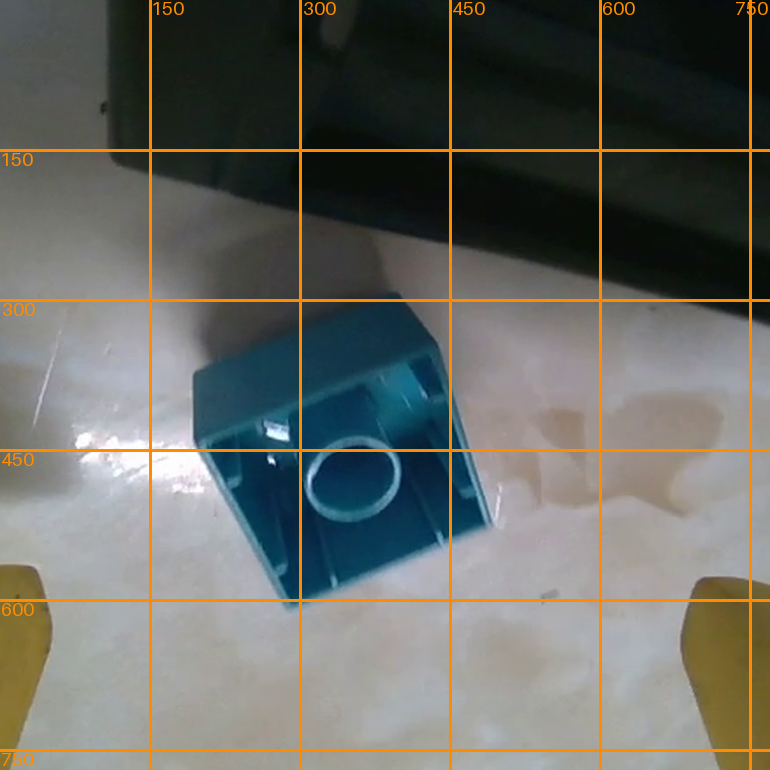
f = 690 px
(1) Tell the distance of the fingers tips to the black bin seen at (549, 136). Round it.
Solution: About 0.06m
